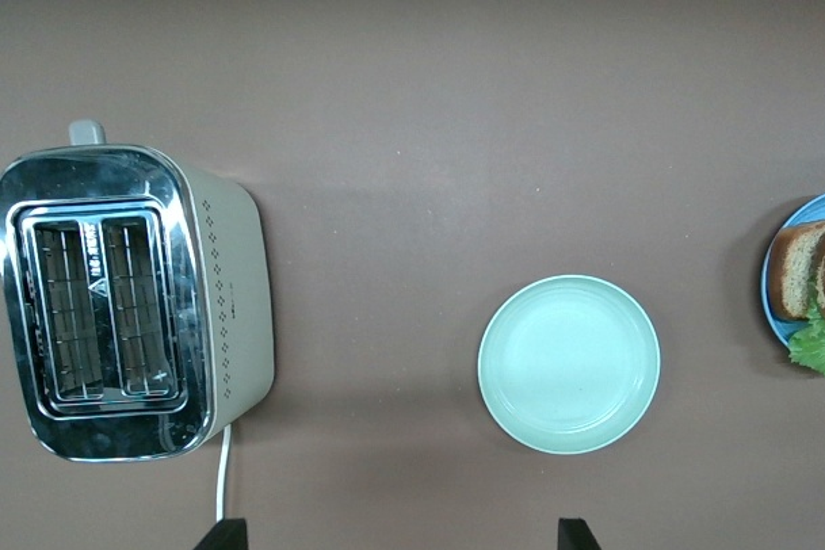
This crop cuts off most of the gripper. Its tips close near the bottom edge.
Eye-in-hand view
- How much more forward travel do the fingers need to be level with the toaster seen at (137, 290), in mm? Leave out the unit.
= 277
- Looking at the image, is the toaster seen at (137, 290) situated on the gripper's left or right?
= left
